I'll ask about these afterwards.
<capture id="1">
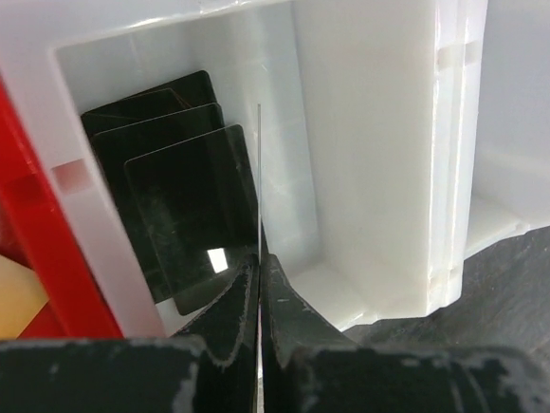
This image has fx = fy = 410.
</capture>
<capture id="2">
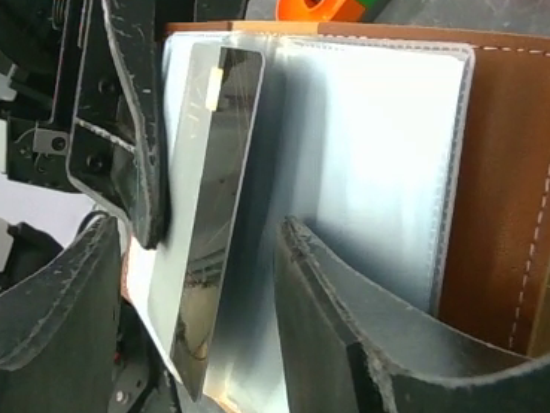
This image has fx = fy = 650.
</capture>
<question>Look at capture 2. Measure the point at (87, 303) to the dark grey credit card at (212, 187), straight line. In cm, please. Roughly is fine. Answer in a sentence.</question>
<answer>That's roughly 7 cm.</answer>
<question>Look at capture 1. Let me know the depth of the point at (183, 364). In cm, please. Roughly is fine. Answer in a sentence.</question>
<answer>The depth is 3 cm.</answer>
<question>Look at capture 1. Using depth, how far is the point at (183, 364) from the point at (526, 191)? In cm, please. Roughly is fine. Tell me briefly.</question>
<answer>Roughly 26 cm in a straight line.</answer>
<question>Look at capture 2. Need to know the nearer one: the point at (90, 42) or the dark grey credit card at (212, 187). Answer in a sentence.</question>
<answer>It's the dark grey credit card at (212, 187).</answer>
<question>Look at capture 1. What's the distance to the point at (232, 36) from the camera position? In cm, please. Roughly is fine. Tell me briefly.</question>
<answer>Close to 17 cm.</answer>
